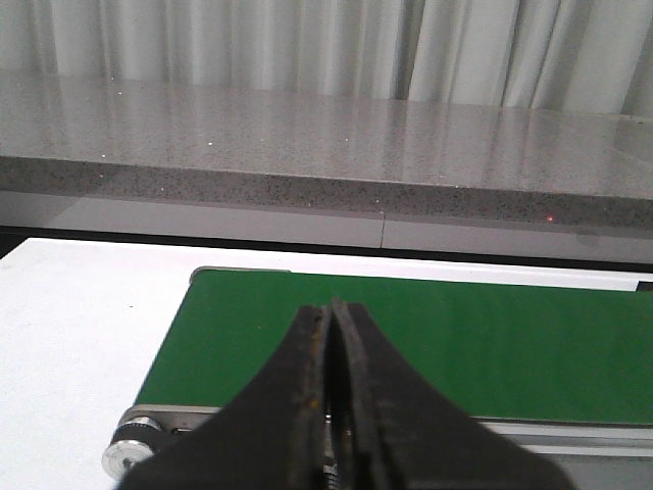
Q: Pick the farther one: point <637, 397> or point <444, 79>.
1) point <444, 79>
2) point <637, 397>
A: 1)
Q: I'd like to know the distance between point <518, 102> and the green conveyor belt located at <408, 342>.
1) 951 mm
2) 458 mm
3) 1977 mm
4) 220 mm
A: 1)
Q: the depth at the green conveyor belt located at <408, 342>?
1) 334 mm
2) 615 mm
3) 182 mm
4) 99 mm
A: 1)
Q: Give me the range from the camera to point <247, 356>.
1) 672 mm
2) 309 mm
3) 1458 mm
A: 2)
Q: Give me the range from the camera to point <513, 229>.
1) 1611 mm
2) 983 mm
3) 600 mm
4) 366 mm
A: 3)
Q: What depth would a depth sensor at the camera report for point <613, 56>?
1) 1130 mm
2) 718 mm
A: 1)
Q: Along the viewing direction, how far away is point <518, 102>?
1) 1135 mm
2) 649 mm
3) 371 mm
A: 1)
